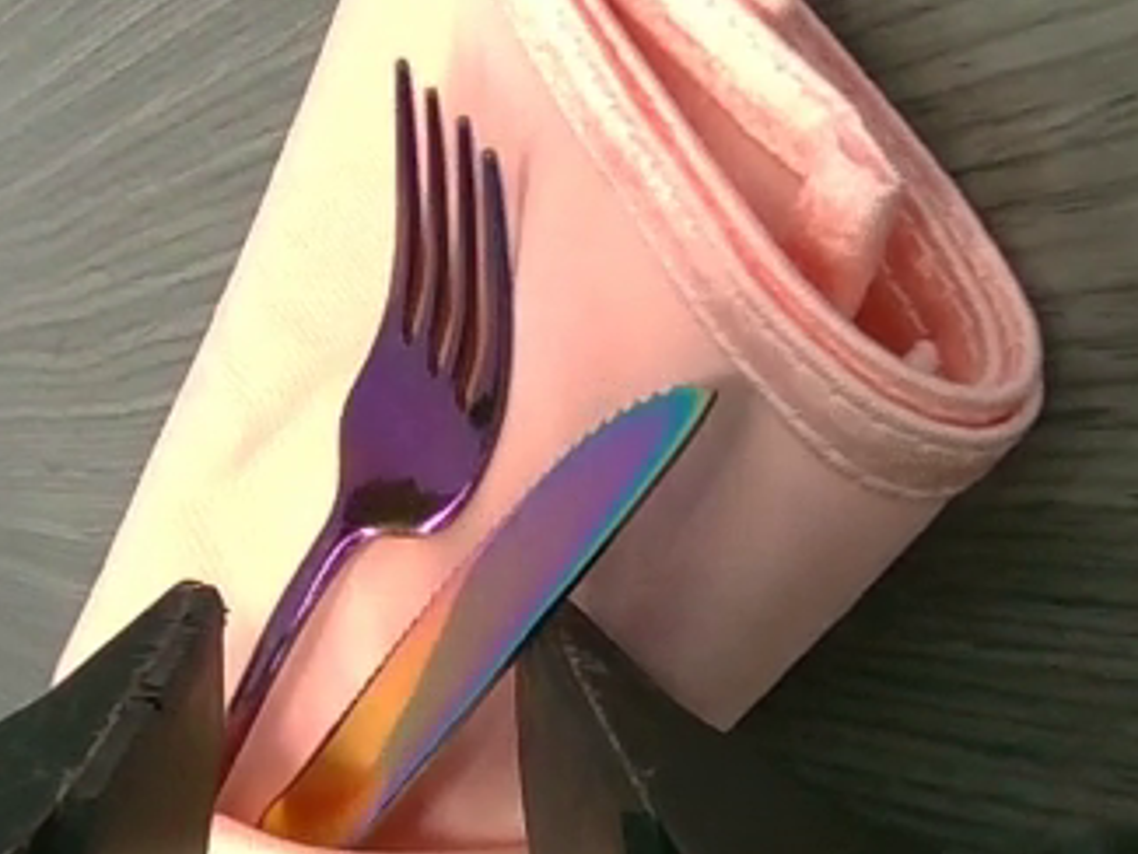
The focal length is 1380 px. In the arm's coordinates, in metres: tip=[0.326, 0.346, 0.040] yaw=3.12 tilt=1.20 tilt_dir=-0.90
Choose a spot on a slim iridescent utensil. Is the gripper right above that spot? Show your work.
Slim iridescent utensil: at (526, 568)
Going straight down, the gripper lands at: (437, 627)
Error right in the image ≈ 0.019 m
Error up in the image ≈ 0.009 m
Image right, in the arm's axes = (cos(yaw), sin(yaw)) = (cos(3.12), sin(3.12)) = (-1.000, 0.022)
Image up, in the arm's axes = (-sin(yaw), cos(yaw)) = (-0.022, -1.000)
Move = error right * image right + error up * image up = 0.019 * (-1.000, 0.022) + 0.009 * (-0.022, -1.000) = (-0.019, -0.009) m
Target = tip + move = (0.326, 0.346) + (-0.019, -0.009) = (0.307, 0.337) m
Distance to move = sqrt((-0.019)^2 + (-0.009)^2) = 0.021 m
Lined up (within 0.02 m)? 0.021 >= 0.02, so no
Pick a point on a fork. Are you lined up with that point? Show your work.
Fork: at (425, 404)
Going straight down, the gripper lands at: (437, 627)
Error right in the image ≈ -0.003 m
Error up in the image ≈ 0.025 m
Image right, in the arm's axes = (cos(yaw), sin(yaw)) = (cos(3.12), sin(3.12)) = (-1.000, 0.022)
Image up, in the arm's axes = (-sin(yaw), cos(yaw)) = (-0.022, -1.000)
Move = error right * image right + error up * image up = -0.003 * (-1.000, 0.022) + 0.025 * (-0.022, -1.000) = (0.002, -0.025) m
Target = tip + move = (0.326, 0.346) + (0.002, -0.025) = (0.328, 0.321) m
Distance to move = sqrt(0.002^2 + (-0.025)^2) = 0.025 m
Lined up (within 0.02 m)? 0.025 >= 0.02, so no
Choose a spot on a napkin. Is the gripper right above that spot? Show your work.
Napkin: at (737, 225)
Going straight down, the gripper lands at: (437, 627)
Error right in the image ≈ 0.052 m
Error up in the image ≈ 0.040 m
Image right, in the arm's axes = (cos(yaw), sin(yaw)) = (cos(3.12), sin(3.12)) = (-1.000, 0.022)
Image up, in the arm's axes = (-sin(yaw), cos(yaw)) = (-0.022, -1.000)
Move = error right * image right + error up * image up = 0.052 * (-1.000, 0.022) + 0.040 * (-0.022, -1.000) = (-0.053, -0.039) m
Target = tip + move = (0.326, 0.346) + (-0.053, -0.039) = (0.273, 0.307) m
Distance to move = sqrt((-0.053)^2 + (-0.039)^2) = 0.066 m
Lined up (within 0.02 m)? 0.066 >= 0.02, so no
